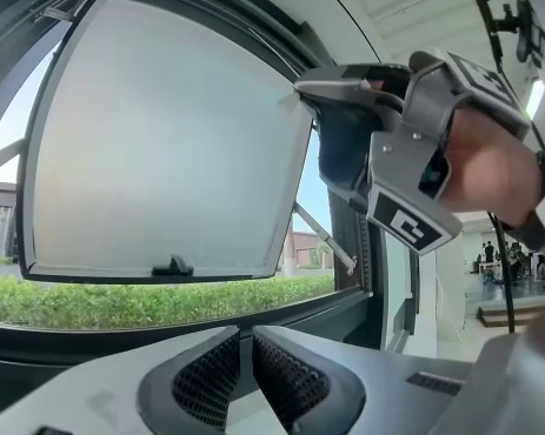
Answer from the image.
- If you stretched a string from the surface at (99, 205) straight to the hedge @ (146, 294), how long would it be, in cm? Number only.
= 83.6
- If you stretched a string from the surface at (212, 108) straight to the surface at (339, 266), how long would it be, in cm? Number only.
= 59.2
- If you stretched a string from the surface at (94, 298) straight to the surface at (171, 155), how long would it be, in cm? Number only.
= 106.6
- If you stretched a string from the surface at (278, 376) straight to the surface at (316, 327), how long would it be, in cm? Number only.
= 20.8
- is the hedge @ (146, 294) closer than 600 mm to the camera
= no
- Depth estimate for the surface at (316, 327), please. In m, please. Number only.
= 0.244
